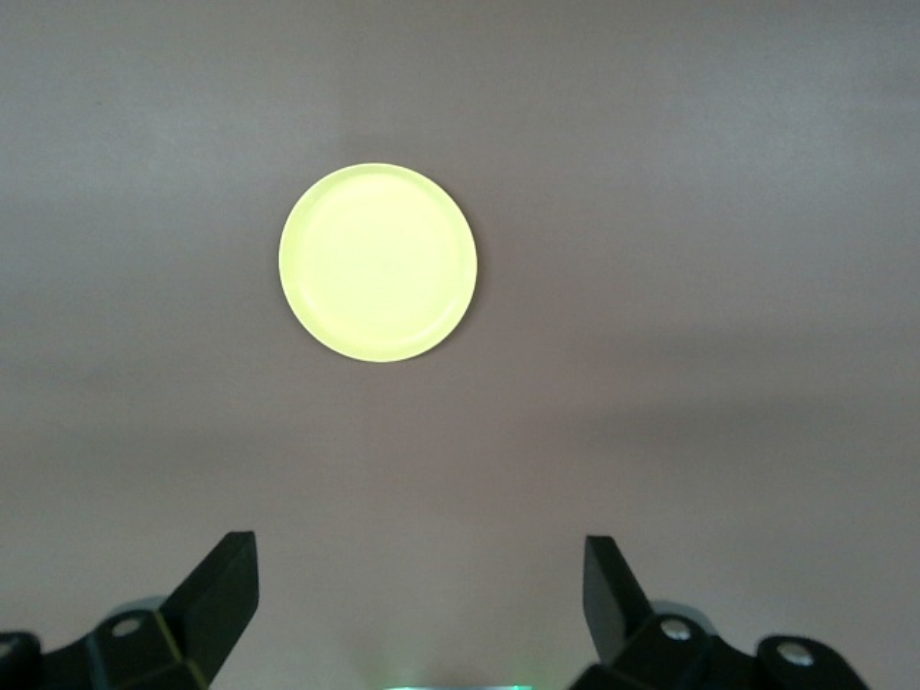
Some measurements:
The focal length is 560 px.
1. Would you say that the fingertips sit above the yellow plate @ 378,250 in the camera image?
no
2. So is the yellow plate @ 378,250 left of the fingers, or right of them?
left
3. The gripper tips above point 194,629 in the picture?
yes
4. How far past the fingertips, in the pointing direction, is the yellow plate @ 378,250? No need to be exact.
15 in
